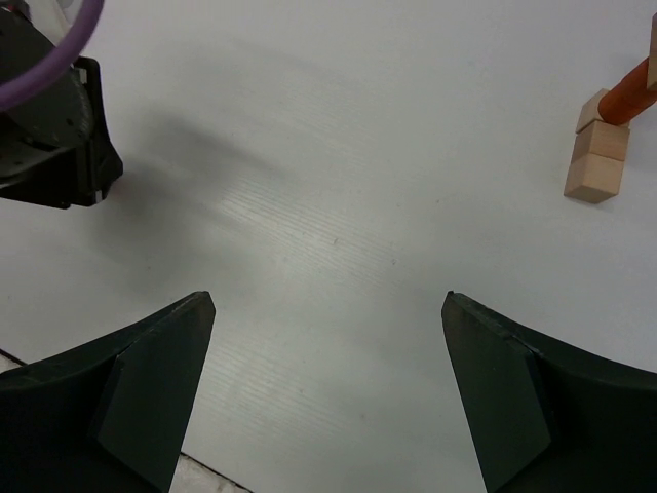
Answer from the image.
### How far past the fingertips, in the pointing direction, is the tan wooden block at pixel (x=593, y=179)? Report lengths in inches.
6.9 in

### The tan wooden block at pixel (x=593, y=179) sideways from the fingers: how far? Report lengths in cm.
Right 21.8 cm

